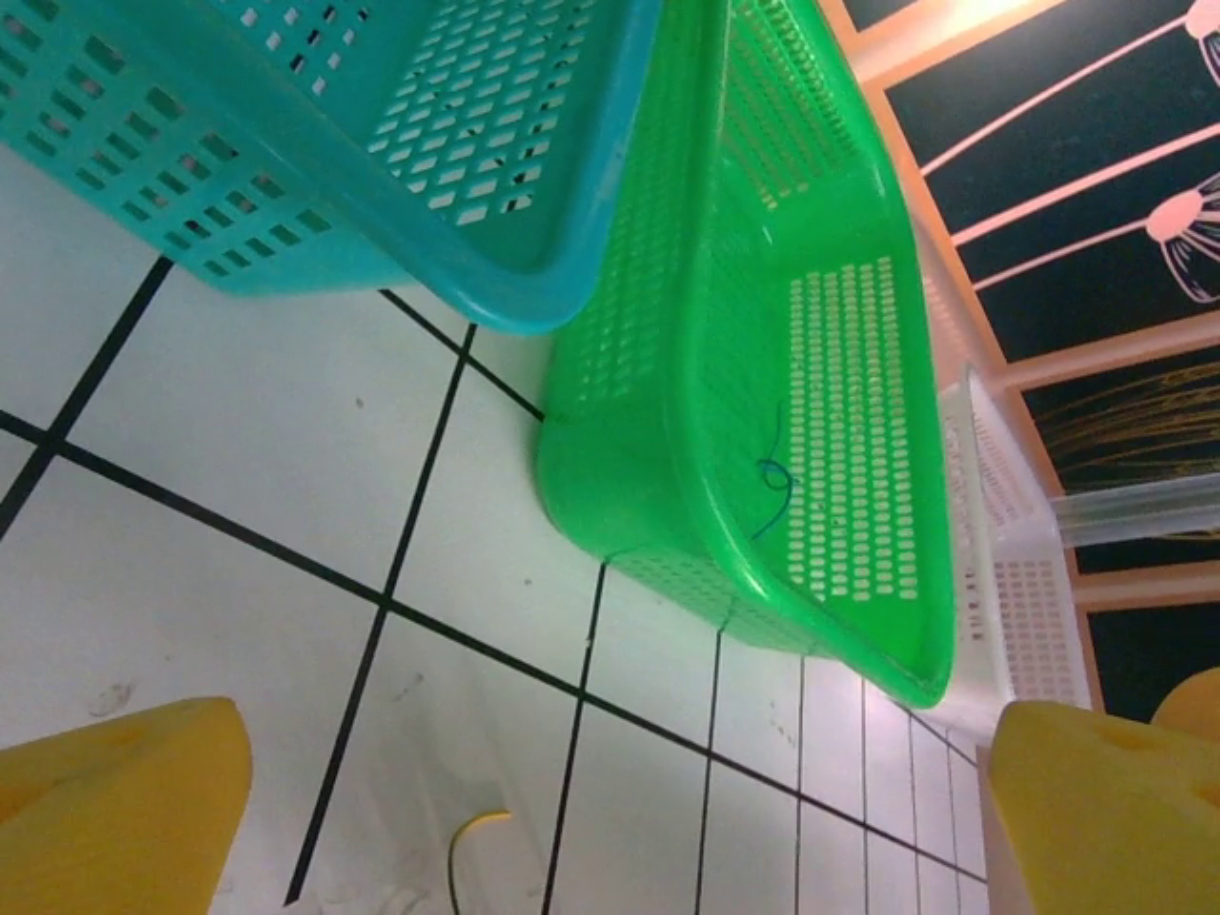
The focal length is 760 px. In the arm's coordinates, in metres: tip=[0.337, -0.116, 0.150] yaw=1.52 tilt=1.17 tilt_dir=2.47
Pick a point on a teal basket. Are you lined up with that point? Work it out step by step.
Teal basket: at (286, 115)
Going straight down, the gripper lands at: (120, 746)
Error right in the picture ≈ -0.040 m, ignoring height (the point only appears right of the landing spot because of the viewpoint)
Error up in the picture ≈ 0.091 m
Picture right, in the arm's axes = (cos(yaw), sin(yaw)) = (cos(1.52), sin(1.52)) = (0.051, 0.999)
Picture up, in the arm's axes = (-sin(yaw), cos(yaw)) = (-0.999, 0.051)
Move = error right × picture right + error up × picture up = -0.040 × (0.051, 0.999) + 0.091 × (-0.999, 0.051) = (-0.093, -0.035) m
Goal = tip + move = (0.337, -0.116) + (-0.093, -0.035) = (0.244, -0.151) m
Length of the move = √((-0.093)² + (-0.035)²) = 0.099 m
Lined up (within 0.02 m)? 0.099 ≥ 0.02, so no
